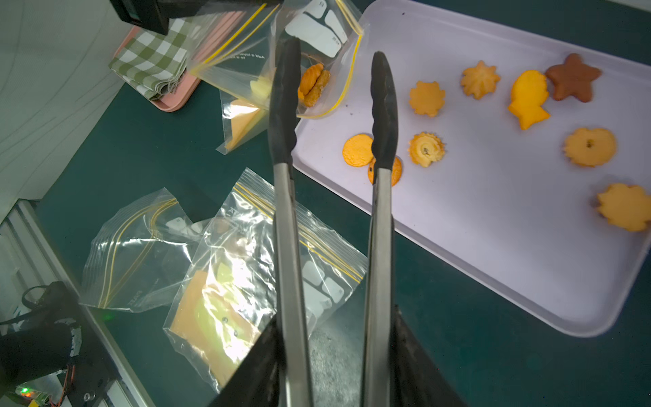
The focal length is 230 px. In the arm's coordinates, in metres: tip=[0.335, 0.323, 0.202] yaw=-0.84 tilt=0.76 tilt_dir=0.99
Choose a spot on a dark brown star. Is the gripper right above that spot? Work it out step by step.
Dark brown star: pixel (573, 77)
Where the gripper would land: (335, 328)
Gap right in the picture ≈ 0.225 m
Gap up in the picture ≈ 0.211 m
Picture right, in the arm's axes = (cos(yaw), sin(yaw)) = (cos(-0.84), sin(-0.84)) = (0.667, -0.745)
Picture up, in the arm's axes = (-sin(yaw), cos(yaw)) = (0.745, 0.667)
Move = gap right * picture right + gap up * picture up = 0.225 * (0.667, -0.745) + 0.211 * (0.745, 0.667) = (0.307, -0.027) m
Target = tip + move = (0.335, 0.323) + (0.307, -0.027) = (0.642, 0.296) m
Length of the move = sqrt(0.307^2 + (-0.027)^2) = 0.308 m
Lined up (within 0.02 m)? 0.308 >= 0.02, so no
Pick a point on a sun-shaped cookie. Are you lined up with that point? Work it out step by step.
Sun-shaped cookie: pixel (426, 95)
Where the gripper would land: (335, 328)
Gap right in the picture ≈ 0.077 m
Gap up in the picture ≈ 0.219 m
Picture right, in the arm's axes = (cos(yaw), sin(yaw)) = (cos(-0.84), sin(-0.84)) = (0.667, -0.745)
Picture up, in the arm's axes = (-sin(yaw), cos(yaw)) = (0.745, 0.667)
Move = gap right * picture right + gap up * picture up = 0.077 * (0.667, -0.745) + 0.219 * (0.745, 0.667) = (0.215, 0.089) m
Target = tip + move = (0.335, 0.323) + (0.215, 0.089) = (0.550, 0.412) m
Length of the move = sqrt(0.215^2 + 0.089^2) = 0.233 m
Lined up (within 0.02 m)? 0.233 >= 0.02, so no
